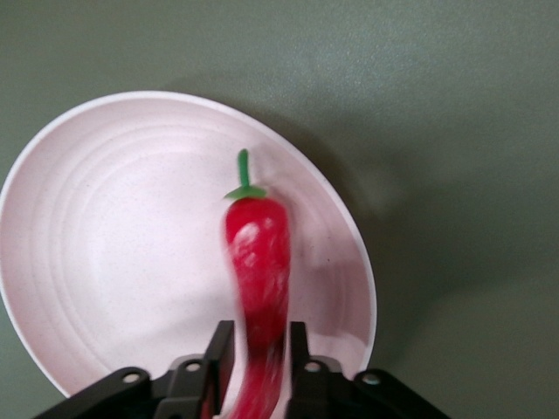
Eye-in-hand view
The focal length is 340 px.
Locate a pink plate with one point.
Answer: (106, 263)
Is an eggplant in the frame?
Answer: No.
